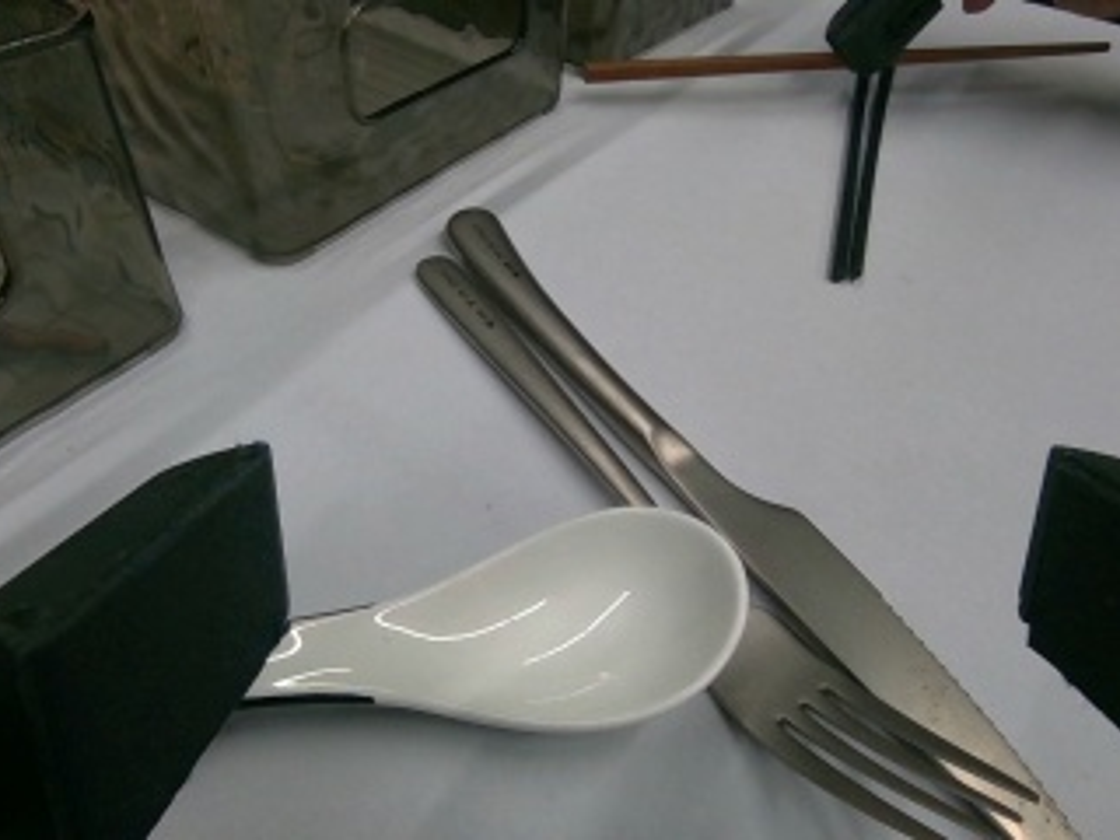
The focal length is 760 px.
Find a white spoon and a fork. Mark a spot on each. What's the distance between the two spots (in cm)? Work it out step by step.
White spoon: at (575, 635), depth ≈ 14.3 cm
Fork: at (789, 691), depth ≈ 14.7 cm
Gap in the image plane ≈ 4.3 cm
Depth gap = 14.7 - 14.3 = 0.4 cm
Straight-line distance = √(gap in the image plane² + depth gap²) = √(4.3² + 0.4²) = 4.3 cm
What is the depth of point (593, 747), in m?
0.14
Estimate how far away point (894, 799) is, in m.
0.14
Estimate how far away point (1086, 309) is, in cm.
25.3
